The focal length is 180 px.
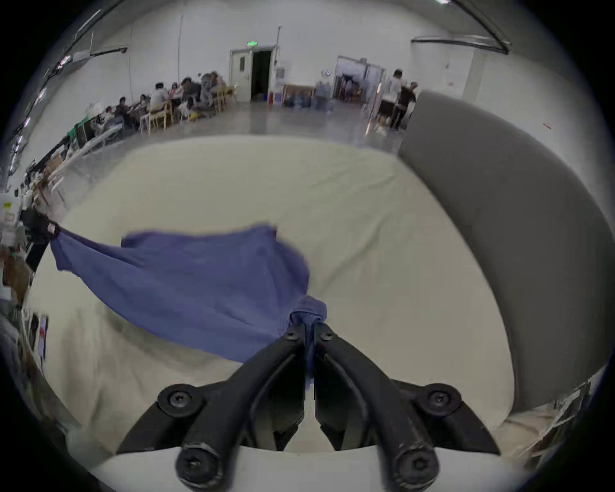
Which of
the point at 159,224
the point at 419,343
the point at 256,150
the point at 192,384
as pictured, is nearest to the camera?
the point at 192,384

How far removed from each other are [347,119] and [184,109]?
426.7cm

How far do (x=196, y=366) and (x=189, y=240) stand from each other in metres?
0.258

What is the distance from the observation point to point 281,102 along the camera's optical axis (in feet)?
15.281

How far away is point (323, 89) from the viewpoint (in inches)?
169.19

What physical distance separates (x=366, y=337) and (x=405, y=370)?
0.110m

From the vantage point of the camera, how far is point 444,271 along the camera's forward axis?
1.400 feet

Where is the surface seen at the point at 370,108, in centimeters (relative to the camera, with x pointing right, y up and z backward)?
(234.1, 512.1, -524.5)

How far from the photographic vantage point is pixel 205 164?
640 millimetres

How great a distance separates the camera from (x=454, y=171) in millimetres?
564

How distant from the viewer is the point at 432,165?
0.699 meters

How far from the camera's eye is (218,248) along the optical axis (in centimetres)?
36.0

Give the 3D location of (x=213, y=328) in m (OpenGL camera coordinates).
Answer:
(-0.119, -0.104, -0.195)

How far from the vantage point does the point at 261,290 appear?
302 mm

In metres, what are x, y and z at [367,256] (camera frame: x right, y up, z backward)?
(0.145, -0.025, -0.427)

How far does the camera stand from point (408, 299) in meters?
0.362

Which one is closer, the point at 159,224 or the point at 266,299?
the point at 266,299

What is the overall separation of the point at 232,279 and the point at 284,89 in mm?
6403

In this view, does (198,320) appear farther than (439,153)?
No

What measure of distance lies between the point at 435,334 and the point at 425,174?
78.7 centimetres

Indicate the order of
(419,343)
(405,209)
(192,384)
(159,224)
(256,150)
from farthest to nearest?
(256,150) → (405,209) → (159,224) → (419,343) → (192,384)

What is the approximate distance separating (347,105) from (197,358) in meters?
8.055

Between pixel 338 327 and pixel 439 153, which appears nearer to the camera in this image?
pixel 338 327
